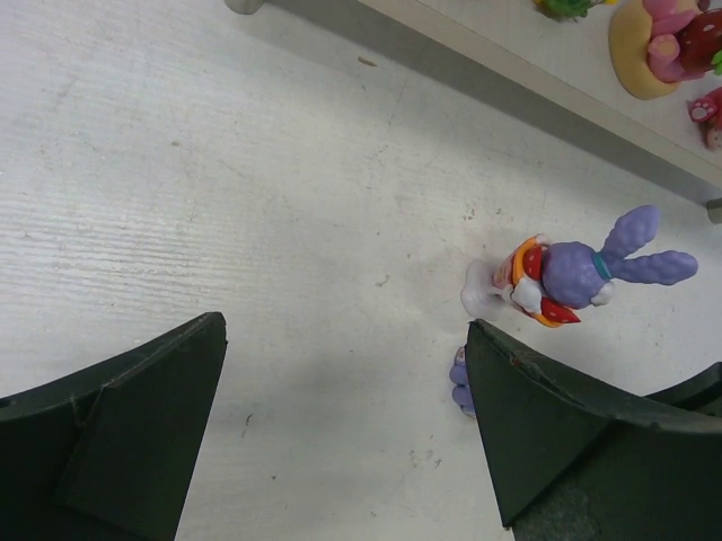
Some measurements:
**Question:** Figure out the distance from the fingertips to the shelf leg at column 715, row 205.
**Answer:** around 17.4 in

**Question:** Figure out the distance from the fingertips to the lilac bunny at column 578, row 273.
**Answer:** around 5.3 in

